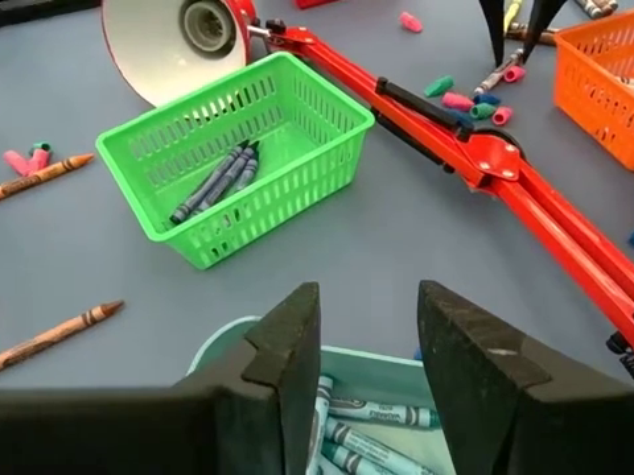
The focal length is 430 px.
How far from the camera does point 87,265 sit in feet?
0.96

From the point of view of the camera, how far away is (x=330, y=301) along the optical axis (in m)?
0.26

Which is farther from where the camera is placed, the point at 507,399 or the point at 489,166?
the point at 489,166

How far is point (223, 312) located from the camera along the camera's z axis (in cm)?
26.1

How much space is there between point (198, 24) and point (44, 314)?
273mm

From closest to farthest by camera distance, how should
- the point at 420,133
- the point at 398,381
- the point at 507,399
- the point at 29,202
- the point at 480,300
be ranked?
the point at 507,399 → the point at 398,381 → the point at 480,300 → the point at 420,133 → the point at 29,202

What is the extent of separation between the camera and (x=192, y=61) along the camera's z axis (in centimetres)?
39.3

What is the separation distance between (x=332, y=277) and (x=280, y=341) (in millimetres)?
196

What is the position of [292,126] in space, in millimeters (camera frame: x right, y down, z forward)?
(-20, -91, 352)

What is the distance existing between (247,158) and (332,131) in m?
0.07

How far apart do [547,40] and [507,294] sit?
0.28 meters

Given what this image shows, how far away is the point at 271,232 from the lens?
29.4 cm

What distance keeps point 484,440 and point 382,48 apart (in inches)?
16.20

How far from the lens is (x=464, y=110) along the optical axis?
344 millimetres

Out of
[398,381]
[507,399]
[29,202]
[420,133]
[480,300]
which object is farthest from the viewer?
[29,202]

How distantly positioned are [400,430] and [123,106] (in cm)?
36.7

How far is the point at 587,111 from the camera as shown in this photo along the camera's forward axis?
1.004 feet

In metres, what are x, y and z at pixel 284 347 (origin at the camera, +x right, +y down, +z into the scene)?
(-0.005, 0.018, 0.071)

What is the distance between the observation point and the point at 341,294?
26.0 cm

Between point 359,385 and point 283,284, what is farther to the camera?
point 283,284

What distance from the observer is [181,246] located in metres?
0.24

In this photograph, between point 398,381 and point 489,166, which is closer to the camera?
point 398,381

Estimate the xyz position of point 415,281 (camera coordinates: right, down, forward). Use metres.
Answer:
(0.060, 0.027, 0.260)
